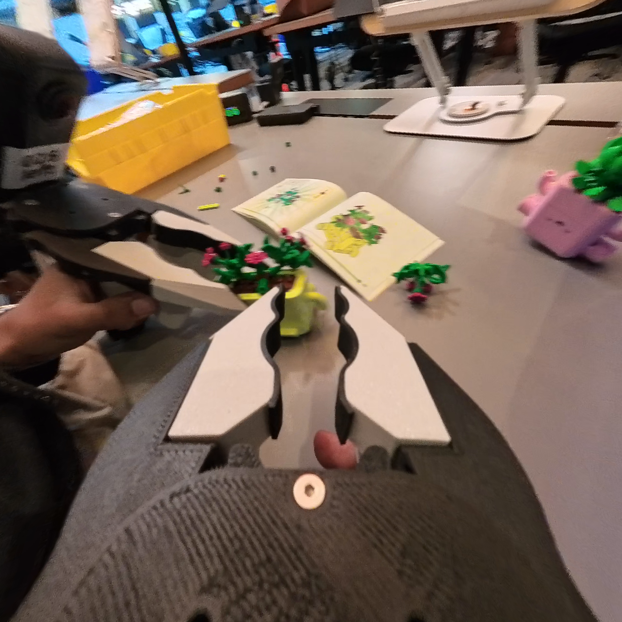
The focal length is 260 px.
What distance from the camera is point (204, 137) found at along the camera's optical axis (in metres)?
0.54

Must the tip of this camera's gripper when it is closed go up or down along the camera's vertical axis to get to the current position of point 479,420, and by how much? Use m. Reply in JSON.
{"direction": "down", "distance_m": 0.043}

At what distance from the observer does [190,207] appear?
41.3 cm

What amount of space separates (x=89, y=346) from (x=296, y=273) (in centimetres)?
22.2

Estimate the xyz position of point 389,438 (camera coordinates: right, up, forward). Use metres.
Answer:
(0.019, -0.031, 0.064)

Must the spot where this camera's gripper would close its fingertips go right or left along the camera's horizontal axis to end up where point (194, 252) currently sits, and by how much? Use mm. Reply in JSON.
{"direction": "left", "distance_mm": 100}

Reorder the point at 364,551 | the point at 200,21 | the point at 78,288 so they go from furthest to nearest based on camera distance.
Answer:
the point at 200,21 > the point at 78,288 > the point at 364,551

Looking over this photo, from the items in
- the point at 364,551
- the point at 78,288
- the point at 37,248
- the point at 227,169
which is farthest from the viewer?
the point at 227,169

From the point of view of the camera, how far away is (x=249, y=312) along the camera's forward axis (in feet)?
0.36

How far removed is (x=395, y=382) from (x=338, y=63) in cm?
475.2

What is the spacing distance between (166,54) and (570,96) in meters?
4.63

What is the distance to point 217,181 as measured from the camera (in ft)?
1.51

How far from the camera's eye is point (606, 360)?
0.16m

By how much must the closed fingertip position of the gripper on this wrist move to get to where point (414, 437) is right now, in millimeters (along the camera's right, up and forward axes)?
(25, -45, -90)

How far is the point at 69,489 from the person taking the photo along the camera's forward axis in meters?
0.19

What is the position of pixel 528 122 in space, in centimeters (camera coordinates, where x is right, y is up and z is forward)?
(30.6, 26.4, 36.6)

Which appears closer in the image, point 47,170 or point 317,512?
point 317,512

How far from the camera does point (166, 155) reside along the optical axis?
19.97 inches

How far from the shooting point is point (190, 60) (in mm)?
1349

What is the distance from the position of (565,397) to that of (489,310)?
0.07 m

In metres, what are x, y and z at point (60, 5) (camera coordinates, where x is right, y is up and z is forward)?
(-3.730, 4.544, 3.879)

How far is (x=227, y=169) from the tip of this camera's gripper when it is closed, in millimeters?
447

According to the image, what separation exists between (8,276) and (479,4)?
0.82 m

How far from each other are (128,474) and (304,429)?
12.6 centimetres

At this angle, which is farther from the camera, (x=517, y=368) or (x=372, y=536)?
(x=517, y=368)

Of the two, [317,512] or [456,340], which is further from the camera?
[456,340]

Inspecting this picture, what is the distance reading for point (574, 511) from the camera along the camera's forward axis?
12.3 cm
